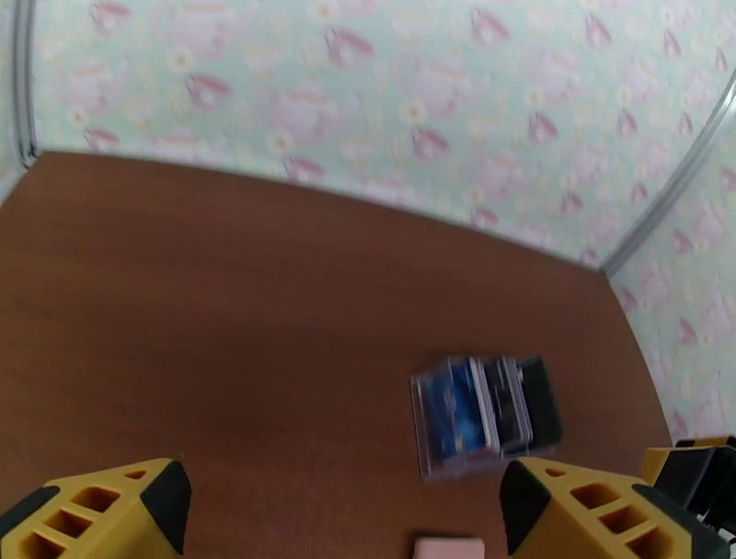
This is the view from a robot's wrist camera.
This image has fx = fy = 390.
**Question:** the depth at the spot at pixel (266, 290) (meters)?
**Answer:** 0.382m

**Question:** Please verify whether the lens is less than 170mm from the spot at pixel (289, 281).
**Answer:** no

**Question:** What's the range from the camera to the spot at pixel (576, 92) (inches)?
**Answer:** 17.5in

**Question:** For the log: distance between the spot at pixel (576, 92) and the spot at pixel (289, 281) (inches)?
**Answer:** 19.4in

